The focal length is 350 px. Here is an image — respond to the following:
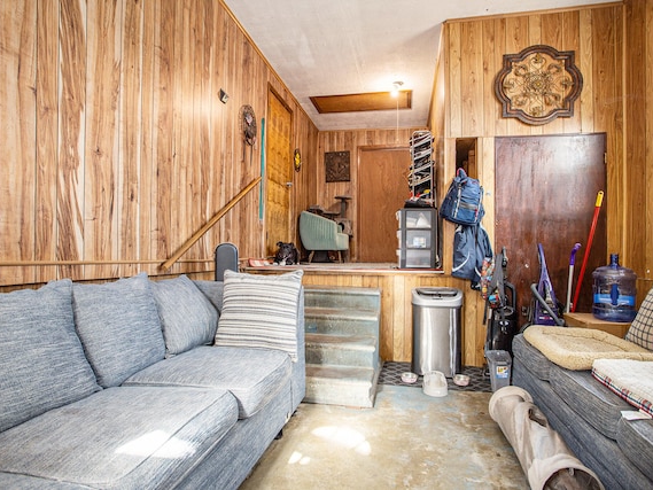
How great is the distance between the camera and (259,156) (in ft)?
14.0

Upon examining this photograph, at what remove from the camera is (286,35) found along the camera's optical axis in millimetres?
3823

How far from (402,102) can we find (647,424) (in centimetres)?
533

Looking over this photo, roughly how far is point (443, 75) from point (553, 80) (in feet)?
3.39

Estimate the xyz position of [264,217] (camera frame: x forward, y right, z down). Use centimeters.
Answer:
(445, -77, -34)

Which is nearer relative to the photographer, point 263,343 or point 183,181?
point 263,343

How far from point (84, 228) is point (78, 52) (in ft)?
3.03

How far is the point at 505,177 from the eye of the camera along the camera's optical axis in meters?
3.39

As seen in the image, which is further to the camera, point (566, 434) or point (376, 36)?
point (376, 36)

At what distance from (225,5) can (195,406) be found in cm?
354

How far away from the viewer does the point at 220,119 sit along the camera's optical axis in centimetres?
337

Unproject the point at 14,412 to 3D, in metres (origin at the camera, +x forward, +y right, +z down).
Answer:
(1.10, -0.94, 0.51)

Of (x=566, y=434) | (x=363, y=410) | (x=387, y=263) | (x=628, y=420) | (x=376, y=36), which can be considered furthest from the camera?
(x=387, y=263)

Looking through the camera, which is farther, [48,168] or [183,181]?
[183,181]

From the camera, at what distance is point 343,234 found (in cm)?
578

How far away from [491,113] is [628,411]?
2.96 metres

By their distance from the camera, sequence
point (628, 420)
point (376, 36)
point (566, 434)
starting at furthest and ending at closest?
point (376, 36)
point (566, 434)
point (628, 420)

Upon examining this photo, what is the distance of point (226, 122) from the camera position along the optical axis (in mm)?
3478

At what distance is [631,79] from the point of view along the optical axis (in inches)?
120

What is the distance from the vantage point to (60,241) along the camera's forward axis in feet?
5.91

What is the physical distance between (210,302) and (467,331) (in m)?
2.42

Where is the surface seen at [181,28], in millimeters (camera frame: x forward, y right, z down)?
(2754, -1105, -1662)

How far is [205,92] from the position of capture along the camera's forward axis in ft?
10.2
